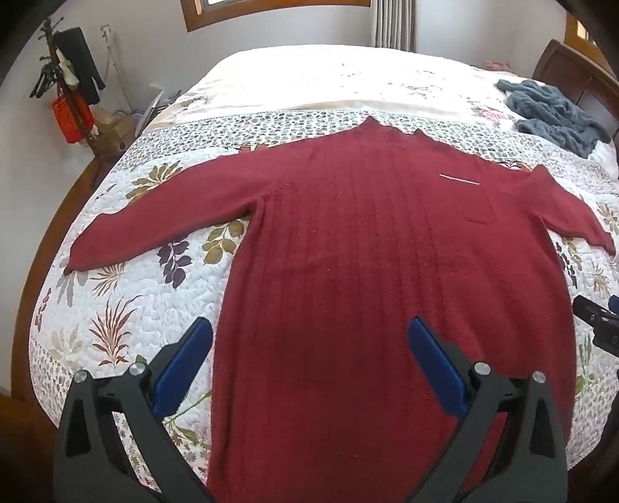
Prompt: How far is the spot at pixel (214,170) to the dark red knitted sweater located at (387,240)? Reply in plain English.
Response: It's about 29.2 cm.

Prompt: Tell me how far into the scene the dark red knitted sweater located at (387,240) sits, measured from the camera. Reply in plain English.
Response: Roughly 26.4 cm.

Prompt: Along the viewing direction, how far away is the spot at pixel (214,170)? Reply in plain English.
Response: I'd say 35.5 cm.

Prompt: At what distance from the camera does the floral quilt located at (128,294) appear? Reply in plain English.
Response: I'd say 24.3 cm.

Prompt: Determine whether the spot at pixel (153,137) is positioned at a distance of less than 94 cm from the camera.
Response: Yes.

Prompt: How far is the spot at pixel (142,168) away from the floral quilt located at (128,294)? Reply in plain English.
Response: Straight line: 32.8 cm.

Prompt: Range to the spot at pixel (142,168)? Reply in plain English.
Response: I'd estimate 41.1 cm.

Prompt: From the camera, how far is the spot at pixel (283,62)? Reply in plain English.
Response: The camera is 77.3 cm from the spot at pixel (283,62).

